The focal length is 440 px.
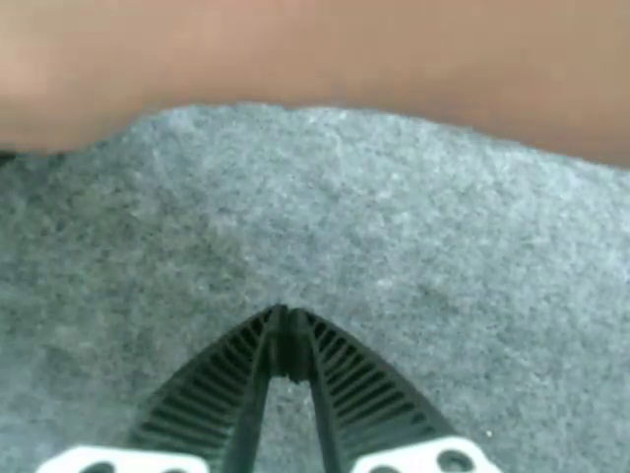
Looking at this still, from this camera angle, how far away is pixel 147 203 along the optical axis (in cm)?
14.8

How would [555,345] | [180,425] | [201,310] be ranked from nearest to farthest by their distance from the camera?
[180,425]
[201,310]
[555,345]

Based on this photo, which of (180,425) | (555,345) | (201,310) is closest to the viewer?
(180,425)

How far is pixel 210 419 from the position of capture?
8.7 cm

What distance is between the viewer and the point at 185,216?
150 millimetres

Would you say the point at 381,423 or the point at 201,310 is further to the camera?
the point at 201,310

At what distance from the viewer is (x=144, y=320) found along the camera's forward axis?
0.14 meters

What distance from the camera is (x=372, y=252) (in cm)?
16.0

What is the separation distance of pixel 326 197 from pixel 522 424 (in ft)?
0.35

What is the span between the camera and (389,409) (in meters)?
0.09

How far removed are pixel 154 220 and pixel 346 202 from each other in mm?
67

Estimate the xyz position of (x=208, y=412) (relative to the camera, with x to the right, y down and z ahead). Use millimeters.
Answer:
(-23, 35, 88)

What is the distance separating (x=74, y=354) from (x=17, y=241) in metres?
0.04

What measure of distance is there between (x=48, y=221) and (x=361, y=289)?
10.4 centimetres

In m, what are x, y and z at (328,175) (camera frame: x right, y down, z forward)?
(0.001, -0.023, 0.163)

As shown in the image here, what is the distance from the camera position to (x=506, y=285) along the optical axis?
167 mm

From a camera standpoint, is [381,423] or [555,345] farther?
[555,345]

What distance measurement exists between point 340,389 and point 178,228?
0.272ft

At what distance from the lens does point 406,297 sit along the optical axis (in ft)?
0.52

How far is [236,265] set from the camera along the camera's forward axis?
0.490 ft

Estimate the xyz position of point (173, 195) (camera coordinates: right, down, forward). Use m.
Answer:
(-0.052, -0.014, 0.150)

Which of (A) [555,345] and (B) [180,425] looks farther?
(A) [555,345]

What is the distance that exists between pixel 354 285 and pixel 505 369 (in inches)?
2.48
